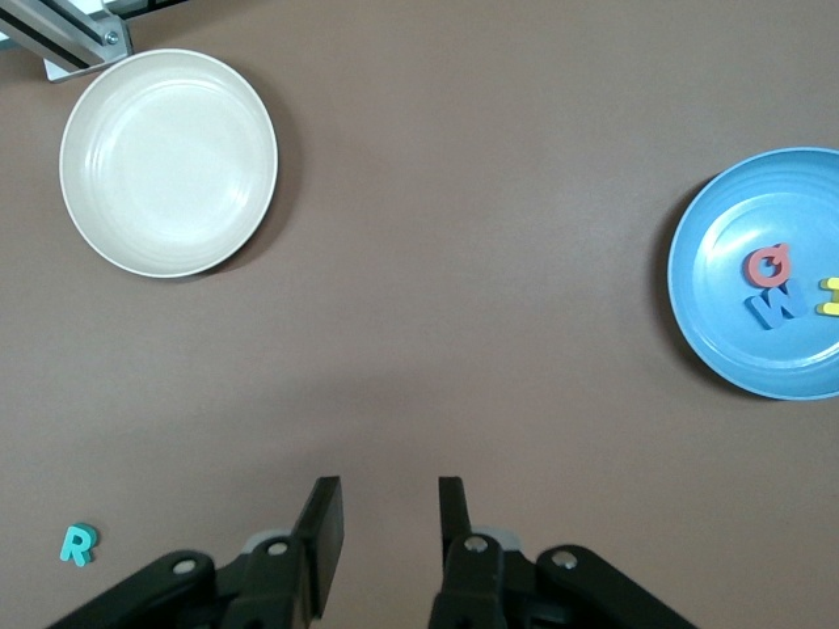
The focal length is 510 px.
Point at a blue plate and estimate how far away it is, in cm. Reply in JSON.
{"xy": [774, 199], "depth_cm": 41.0}
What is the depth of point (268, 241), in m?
0.456
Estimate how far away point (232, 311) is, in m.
0.459
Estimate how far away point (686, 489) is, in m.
0.425
